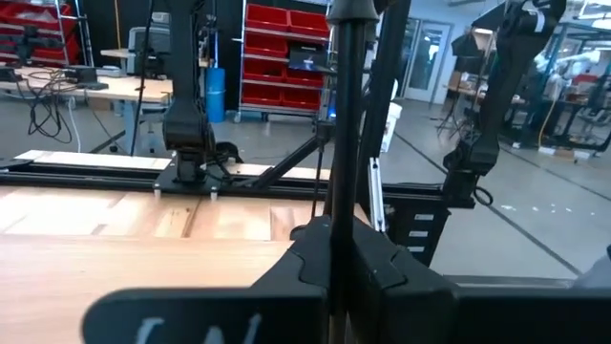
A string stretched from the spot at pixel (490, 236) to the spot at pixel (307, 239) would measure 2.73 m.
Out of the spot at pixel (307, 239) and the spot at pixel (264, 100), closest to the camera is the spot at pixel (307, 239).
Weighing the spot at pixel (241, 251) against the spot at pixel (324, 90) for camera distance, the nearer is the spot at pixel (241, 251).
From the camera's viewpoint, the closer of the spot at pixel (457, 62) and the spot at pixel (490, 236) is the spot at pixel (490, 236).
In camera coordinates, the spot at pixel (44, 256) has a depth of 0.22 m.
